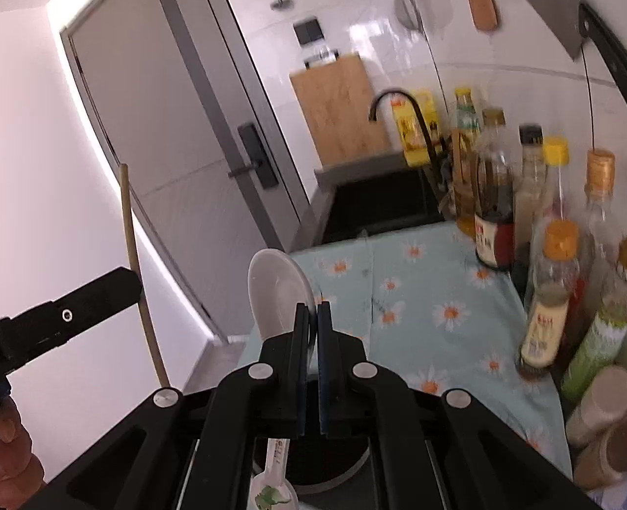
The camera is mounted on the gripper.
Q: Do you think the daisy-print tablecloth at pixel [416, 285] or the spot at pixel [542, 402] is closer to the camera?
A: the spot at pixel [542, 402]
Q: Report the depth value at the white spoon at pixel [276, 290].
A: 0.136 m
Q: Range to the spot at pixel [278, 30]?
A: 0.824 m
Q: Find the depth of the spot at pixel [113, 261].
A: 1.296 m
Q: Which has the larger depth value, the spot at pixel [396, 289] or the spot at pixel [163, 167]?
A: the spot at pixel [163, 167]
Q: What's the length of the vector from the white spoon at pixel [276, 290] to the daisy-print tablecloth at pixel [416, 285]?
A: 0.416 m
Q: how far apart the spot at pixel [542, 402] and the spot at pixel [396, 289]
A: 0.316 m
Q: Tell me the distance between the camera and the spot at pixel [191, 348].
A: 1.715 m
